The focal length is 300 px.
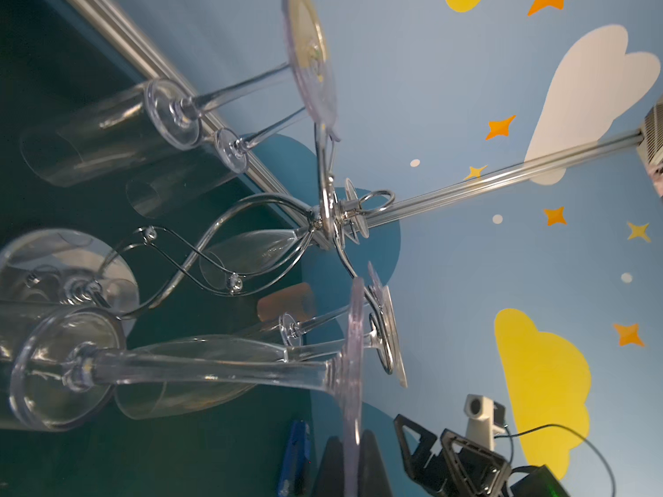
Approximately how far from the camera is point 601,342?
0.633 metres

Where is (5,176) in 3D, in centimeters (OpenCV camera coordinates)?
(-32.8, -6.7, 32.8)

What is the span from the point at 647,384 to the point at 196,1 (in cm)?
104.1

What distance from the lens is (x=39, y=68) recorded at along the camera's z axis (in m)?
0.392

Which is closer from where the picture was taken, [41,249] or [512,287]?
[41,249]

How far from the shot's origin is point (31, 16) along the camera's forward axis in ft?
1.318

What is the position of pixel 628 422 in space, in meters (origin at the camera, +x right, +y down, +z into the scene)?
(0.635, 0.344, 0.569)

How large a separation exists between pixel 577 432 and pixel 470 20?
784mm

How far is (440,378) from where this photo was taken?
2.410ft

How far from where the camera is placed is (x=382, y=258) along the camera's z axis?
2.970 feet

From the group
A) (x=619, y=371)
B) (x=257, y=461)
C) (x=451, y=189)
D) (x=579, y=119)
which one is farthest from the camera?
(x=451, y=189)

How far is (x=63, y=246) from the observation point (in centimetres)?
34.4

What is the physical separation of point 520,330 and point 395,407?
366 mm

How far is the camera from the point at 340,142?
2.247 ft

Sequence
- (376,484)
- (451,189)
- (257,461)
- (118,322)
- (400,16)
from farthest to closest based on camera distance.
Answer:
(451,189), (257,461), (400,16), (118,322), (376,484)

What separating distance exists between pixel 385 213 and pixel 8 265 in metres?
0.799

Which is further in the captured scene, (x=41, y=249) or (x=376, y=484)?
(x=41, y=249)

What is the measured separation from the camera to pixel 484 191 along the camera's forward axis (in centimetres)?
85.0

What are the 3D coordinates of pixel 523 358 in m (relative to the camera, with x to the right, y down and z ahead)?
(0.469, 0.251, 0.679)

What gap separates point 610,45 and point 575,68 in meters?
0.052

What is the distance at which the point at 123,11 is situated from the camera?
0.437 m

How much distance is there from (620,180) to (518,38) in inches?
19.51

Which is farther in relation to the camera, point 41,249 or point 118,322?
point 41,249
